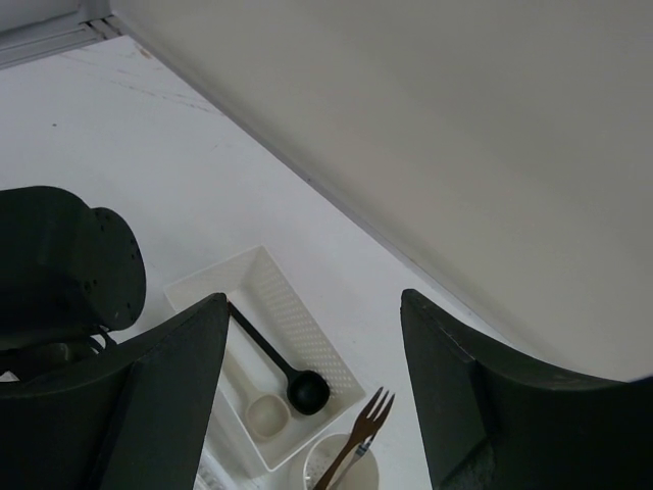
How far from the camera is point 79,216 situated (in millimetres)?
153

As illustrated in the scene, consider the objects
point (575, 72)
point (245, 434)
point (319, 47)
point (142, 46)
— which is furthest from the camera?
point (142, 46)

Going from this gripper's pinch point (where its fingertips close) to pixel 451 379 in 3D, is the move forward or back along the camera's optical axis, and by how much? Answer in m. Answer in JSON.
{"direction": "back", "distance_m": 0.061}

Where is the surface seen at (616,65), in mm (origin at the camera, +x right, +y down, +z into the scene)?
(259, -163, 358)

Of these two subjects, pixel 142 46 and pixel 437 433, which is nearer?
pixel 437 433

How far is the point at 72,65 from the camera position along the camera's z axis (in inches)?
25.26

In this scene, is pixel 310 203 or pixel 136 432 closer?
pixel 136 432

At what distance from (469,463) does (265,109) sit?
66.0 centimetres

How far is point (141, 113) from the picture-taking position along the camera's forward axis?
0.631 m

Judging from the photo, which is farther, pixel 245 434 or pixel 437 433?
pixel 245 434

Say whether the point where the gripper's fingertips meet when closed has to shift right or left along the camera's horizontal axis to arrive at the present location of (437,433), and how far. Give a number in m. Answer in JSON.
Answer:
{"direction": "right", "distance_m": 0.033}

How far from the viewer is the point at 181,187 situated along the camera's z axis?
58.2 centimetres

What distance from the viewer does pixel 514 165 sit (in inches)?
18.44

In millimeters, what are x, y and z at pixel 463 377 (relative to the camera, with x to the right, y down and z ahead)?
(27, 26, 80)

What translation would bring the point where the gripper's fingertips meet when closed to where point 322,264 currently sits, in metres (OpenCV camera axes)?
(-0.003, 0.006, 0.437)

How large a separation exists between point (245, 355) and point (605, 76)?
468 mm

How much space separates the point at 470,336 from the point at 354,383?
1.098 feet

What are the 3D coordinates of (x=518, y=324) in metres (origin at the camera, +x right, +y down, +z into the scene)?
(0.288, 0.115, 0.607)

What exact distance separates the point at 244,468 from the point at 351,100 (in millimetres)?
467

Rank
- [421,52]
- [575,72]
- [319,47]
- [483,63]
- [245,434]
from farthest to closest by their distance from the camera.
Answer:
[319,47] > [421,52] > [483,63] > [575,72] > [245,434]

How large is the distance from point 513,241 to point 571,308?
121 mm

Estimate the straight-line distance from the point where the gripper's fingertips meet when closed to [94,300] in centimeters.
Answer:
8.8

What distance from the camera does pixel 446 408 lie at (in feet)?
0.306

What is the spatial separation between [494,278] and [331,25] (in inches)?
16.12

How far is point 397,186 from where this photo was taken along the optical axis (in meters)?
0.594

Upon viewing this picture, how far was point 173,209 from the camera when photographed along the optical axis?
55.8 cm

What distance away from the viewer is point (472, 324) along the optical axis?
0.618 meters
